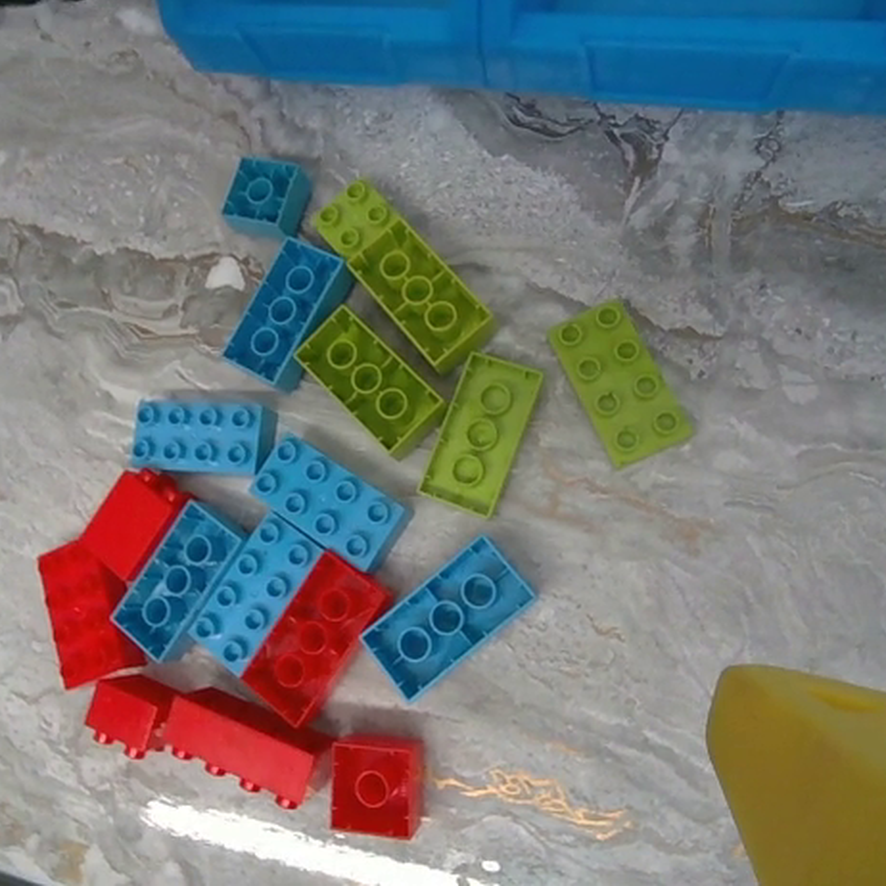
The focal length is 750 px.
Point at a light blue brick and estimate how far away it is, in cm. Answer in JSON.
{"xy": [474, 597], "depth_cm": 29.2}
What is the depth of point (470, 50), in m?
0.304
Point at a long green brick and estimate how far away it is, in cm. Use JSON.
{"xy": [495, 392], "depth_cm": 31.3}
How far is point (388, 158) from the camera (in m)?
0.361
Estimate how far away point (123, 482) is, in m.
0.331
